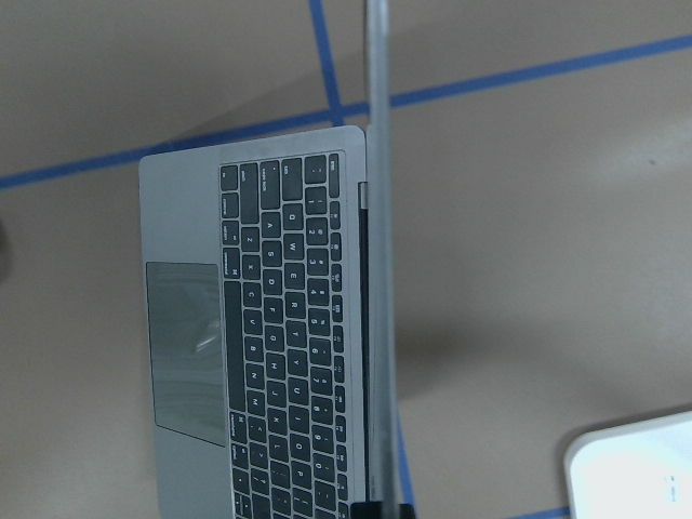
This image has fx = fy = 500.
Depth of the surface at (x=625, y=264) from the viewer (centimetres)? 42.6 centimetres
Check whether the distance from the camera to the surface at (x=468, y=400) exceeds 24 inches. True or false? false
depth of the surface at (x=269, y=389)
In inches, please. 11.6 inches
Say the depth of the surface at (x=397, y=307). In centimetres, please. 43.1 centimetres
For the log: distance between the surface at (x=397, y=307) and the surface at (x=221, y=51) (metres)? 0.254 metres
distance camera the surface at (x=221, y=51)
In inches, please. 15.7 inches
